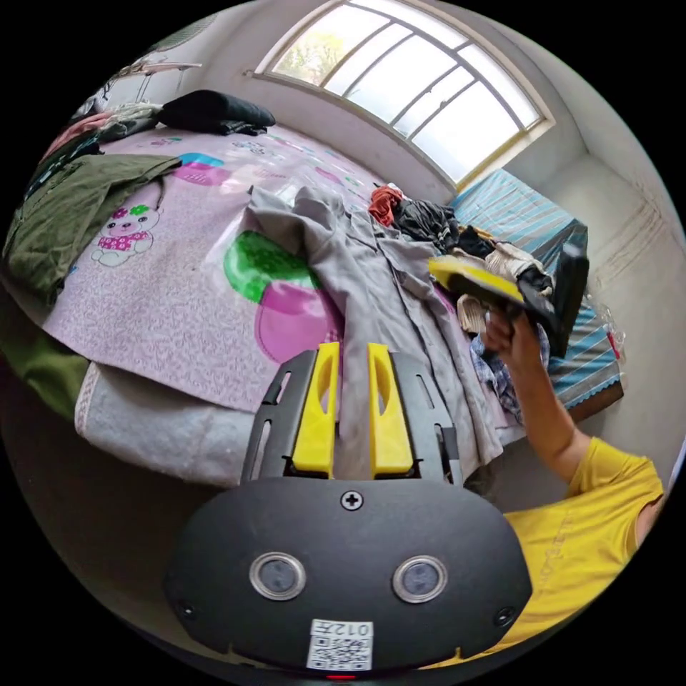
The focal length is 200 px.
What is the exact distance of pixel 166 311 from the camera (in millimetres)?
167

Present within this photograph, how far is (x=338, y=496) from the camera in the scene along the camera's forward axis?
48mm

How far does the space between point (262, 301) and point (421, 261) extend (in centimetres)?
56.3

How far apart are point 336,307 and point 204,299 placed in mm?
197

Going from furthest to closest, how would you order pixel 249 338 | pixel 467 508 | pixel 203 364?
1. pixel 249 338
2. pixel 203 364
3. pixel 467 508

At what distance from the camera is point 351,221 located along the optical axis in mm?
533

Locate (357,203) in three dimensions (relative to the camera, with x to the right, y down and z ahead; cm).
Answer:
(6.2, -66.1, 78.0)

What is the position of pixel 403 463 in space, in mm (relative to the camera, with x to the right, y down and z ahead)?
(21, 40, 61)

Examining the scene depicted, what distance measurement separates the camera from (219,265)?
23.3 cm

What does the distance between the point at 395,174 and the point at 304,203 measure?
92.70 inches

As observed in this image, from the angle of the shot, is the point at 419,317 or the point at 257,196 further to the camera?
the point at 419,317

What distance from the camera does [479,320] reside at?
0.743 meters

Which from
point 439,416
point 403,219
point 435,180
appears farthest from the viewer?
point 435,180

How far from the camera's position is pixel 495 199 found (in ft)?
4.538

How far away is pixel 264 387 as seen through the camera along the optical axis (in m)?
0.211

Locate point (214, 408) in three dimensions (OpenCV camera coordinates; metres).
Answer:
(-0.128, 0.059, 0.169)

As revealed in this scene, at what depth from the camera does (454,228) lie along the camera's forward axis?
3.262 ft

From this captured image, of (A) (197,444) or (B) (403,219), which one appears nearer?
(A) (197,444)

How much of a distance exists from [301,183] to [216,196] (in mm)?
405

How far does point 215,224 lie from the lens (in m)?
0.258

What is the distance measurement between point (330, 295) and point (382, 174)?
98.21 inches

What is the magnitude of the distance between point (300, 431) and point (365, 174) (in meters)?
2.184

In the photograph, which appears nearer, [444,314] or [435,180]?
[444,314]
